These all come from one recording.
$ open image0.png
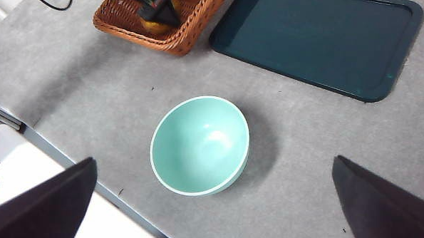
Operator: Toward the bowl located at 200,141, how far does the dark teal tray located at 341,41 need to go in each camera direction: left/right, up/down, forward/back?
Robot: Left: 0.190 m, down: 0.133 m, back: 0.014 m.
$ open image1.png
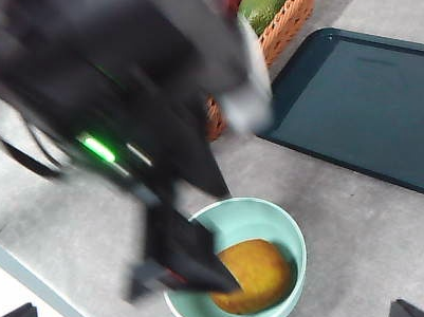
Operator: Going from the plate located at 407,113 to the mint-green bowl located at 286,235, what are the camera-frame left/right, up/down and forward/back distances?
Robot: Left: 0.124 m, down: 0.112 m, back: 0.056 m.
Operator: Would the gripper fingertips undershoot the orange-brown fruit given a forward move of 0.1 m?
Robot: Yes.
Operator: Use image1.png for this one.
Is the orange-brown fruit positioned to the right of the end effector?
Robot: Yes.
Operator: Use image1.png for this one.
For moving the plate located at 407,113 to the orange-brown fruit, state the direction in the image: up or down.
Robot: Down.
